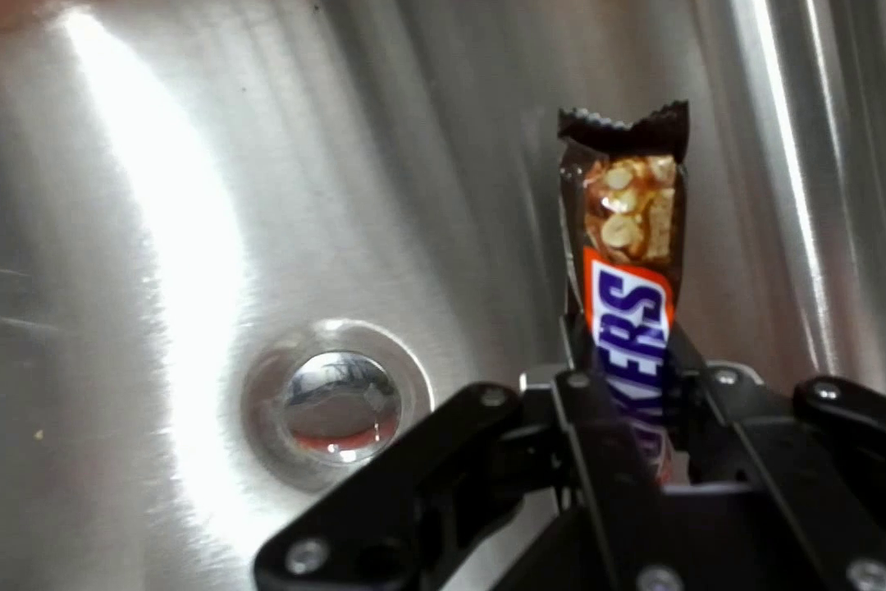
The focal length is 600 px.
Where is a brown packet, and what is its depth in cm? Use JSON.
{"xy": [623, 191], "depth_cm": 14.1}
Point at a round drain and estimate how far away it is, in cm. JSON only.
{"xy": [335, 392], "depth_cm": 22.2}
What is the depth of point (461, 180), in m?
0.207
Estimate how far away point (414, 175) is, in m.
0.206
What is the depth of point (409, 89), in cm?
20.0
